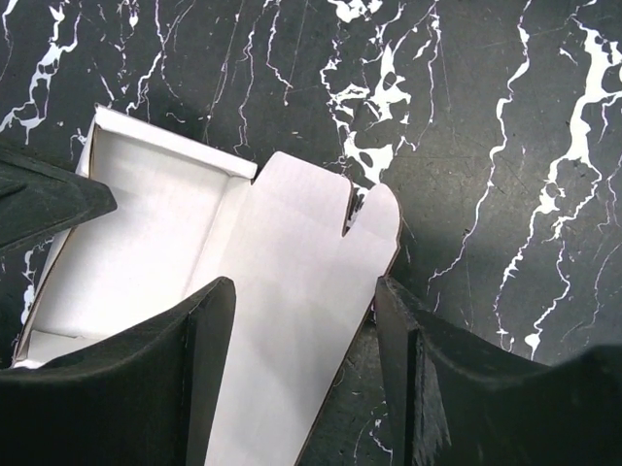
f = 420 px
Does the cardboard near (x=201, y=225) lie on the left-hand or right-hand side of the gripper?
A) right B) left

B) left

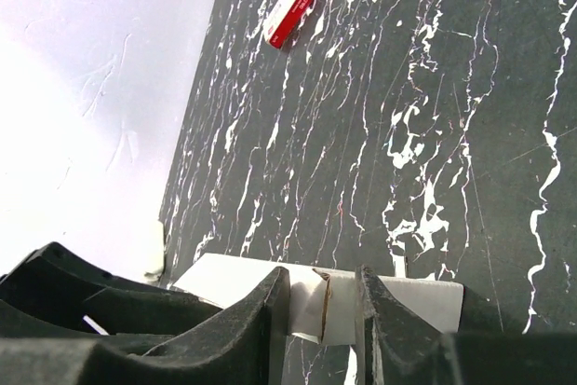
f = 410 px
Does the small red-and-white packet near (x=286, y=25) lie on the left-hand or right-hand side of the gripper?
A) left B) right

A) left

